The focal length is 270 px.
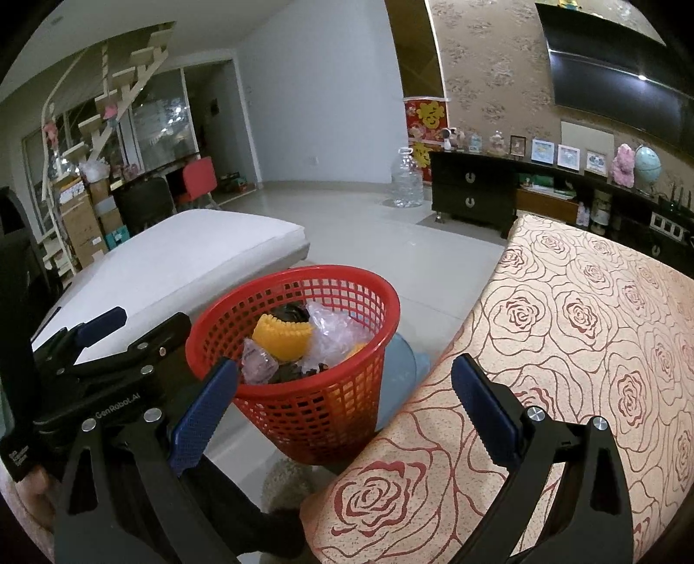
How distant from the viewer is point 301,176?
2.900 meters

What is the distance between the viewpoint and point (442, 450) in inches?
6.88

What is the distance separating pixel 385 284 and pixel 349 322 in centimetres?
6.0

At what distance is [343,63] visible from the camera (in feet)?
5.649

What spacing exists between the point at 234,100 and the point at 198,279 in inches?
151.62

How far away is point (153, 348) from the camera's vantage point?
11.7 cm

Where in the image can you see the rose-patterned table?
(586,338)

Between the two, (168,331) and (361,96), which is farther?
(361,96)

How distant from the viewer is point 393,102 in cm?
168.8

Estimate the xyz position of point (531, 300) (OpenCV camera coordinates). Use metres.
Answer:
(0.253, 0.019, 0.299)

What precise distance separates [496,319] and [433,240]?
3.791ft

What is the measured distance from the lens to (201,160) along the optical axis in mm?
1944

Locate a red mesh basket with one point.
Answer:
(351, 412)

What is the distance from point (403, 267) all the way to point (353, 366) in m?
1.056

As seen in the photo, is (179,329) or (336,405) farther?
(336,405)

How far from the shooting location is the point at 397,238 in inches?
56.64

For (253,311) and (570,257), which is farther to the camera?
(570,257)

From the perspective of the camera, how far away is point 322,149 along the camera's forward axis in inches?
96.58

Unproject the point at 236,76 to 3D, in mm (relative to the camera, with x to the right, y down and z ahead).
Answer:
(-1492, -2889, 2609)
